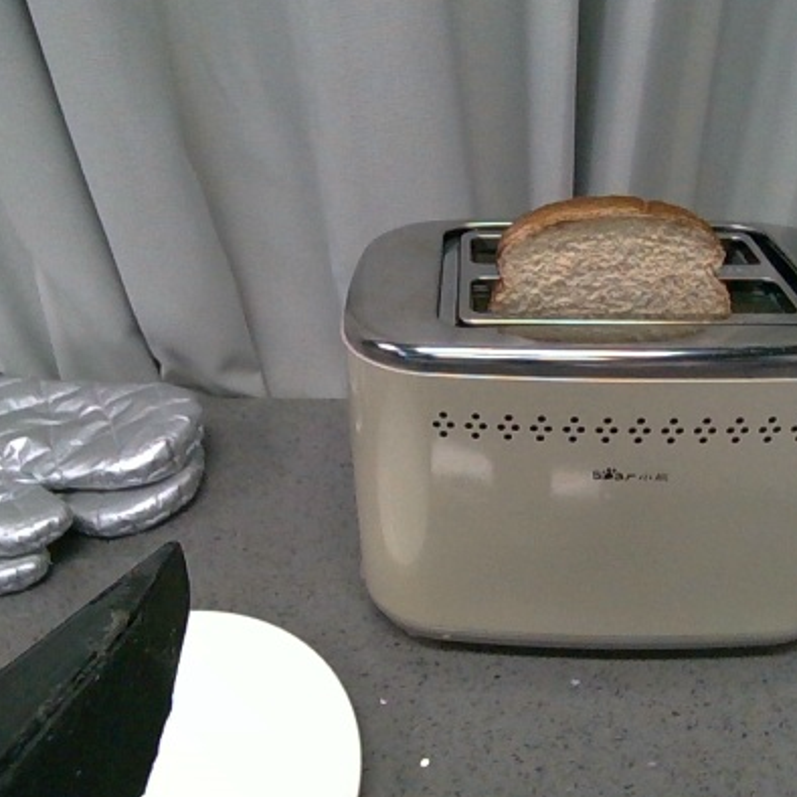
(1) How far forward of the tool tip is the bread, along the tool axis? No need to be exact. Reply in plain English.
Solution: 242 mm from the fingertips.
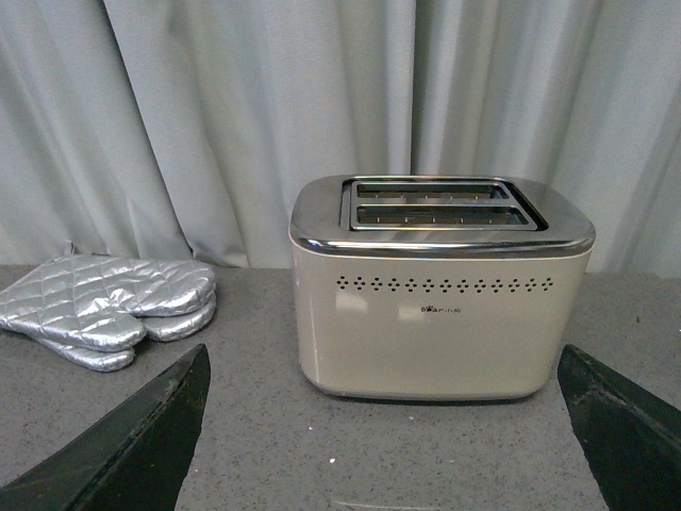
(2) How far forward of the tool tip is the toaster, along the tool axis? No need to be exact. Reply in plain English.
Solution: 201 mm from the fingertips.
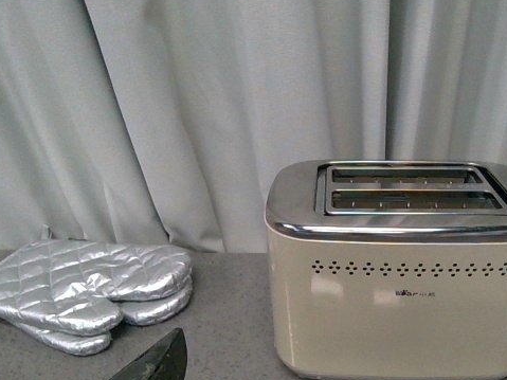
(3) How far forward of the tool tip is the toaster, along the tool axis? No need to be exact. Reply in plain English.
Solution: 202 mm from the fingertips.
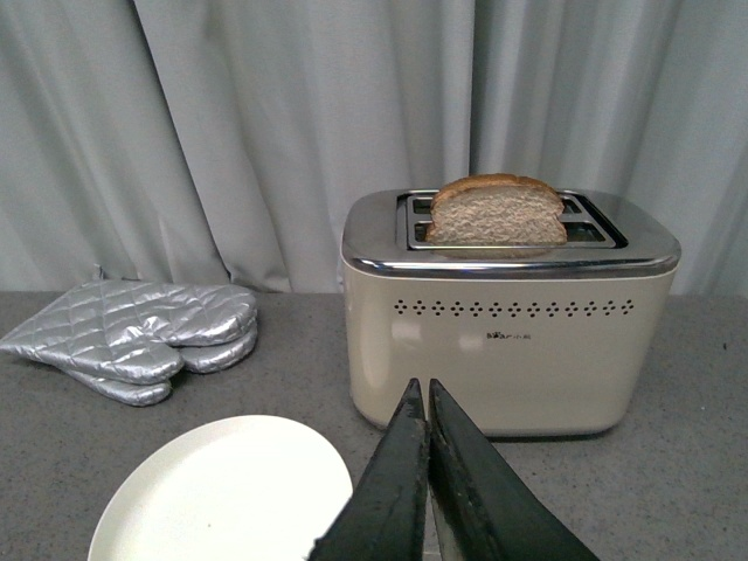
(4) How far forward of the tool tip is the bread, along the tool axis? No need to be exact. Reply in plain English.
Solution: 242 mm from the fingertips.
